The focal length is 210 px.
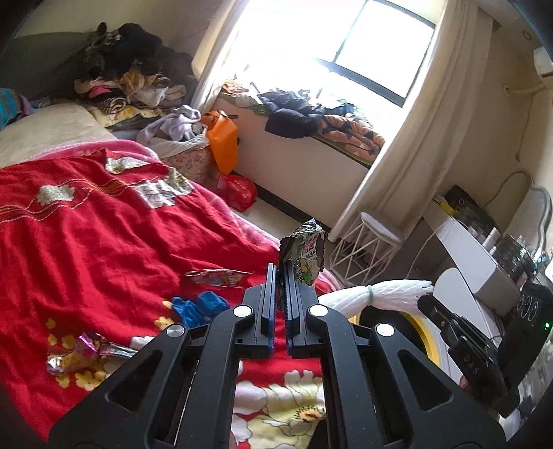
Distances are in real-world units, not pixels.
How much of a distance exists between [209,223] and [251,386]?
29.5 centimetres

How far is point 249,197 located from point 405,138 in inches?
45.12

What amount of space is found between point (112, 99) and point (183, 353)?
1637mm

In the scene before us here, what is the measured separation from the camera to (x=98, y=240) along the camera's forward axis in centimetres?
23.8

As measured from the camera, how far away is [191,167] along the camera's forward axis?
132.7cm

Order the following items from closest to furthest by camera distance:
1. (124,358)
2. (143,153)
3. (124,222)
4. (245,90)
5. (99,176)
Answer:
1. (124,358)
2. (124,222)
3. (99,176)
4. (143,153)
5. (245,90)

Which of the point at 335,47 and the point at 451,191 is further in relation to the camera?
the point at 335,47

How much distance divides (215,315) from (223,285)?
6.2cm

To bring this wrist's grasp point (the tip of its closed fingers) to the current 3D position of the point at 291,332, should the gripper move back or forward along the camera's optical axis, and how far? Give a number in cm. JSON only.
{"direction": "back", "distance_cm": 6.0}

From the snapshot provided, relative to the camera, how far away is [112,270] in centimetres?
22.0

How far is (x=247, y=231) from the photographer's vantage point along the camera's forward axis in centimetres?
45.1

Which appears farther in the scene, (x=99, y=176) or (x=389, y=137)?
(x=389, y=137)

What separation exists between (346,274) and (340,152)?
83.6cm

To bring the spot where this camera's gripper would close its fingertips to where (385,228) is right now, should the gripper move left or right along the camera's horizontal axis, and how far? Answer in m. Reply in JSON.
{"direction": "right", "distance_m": 0.635}

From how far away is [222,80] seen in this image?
1.516 meters

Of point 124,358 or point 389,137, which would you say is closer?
point 124,358

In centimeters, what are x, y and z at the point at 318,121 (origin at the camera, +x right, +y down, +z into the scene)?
(29.9, -69.6, 136.5)

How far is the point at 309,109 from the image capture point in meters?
1.397

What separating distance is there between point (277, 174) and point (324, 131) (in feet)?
1.635

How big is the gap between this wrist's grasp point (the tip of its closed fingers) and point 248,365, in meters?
0.162

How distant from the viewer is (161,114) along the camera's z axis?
4.331ft

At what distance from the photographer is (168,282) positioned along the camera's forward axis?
0.856 feet

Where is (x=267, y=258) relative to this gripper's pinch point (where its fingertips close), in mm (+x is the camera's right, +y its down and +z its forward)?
(-16, 37, 263)

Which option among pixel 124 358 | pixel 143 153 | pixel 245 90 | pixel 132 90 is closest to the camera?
pixel 124 358

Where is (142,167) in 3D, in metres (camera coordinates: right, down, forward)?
(-0.345, -0.135, 0.461)

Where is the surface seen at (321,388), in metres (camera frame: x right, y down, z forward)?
(0.062, 0.233, 0.220)

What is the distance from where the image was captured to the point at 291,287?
96mm
